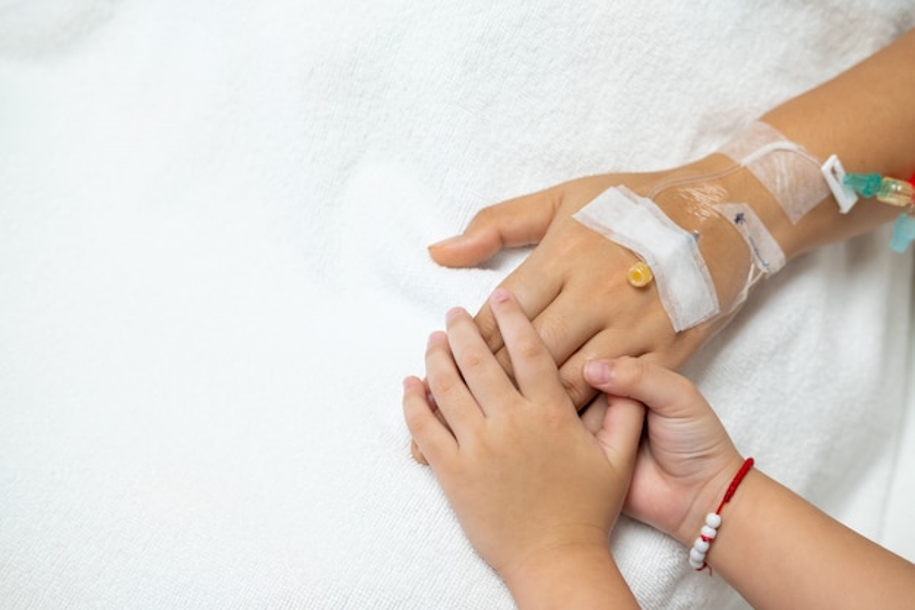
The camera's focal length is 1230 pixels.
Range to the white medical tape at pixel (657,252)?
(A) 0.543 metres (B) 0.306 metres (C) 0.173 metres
(A)
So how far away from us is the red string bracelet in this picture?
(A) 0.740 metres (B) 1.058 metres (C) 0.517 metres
(C)
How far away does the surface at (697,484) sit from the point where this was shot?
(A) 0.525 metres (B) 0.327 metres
(A)
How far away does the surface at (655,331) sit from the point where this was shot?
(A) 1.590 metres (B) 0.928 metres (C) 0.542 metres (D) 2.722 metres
(C)
